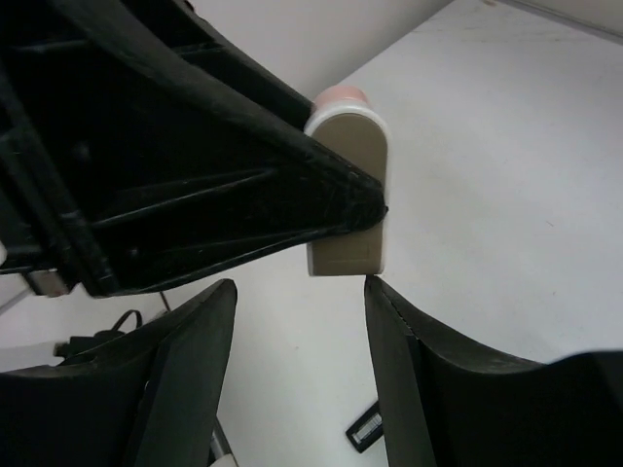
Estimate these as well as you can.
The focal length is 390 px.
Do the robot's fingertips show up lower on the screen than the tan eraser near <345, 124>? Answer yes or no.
Yes.
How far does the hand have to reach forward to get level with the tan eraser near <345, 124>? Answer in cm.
1.4
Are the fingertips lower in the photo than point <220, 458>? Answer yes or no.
No.
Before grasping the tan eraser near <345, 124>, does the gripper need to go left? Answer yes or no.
No.
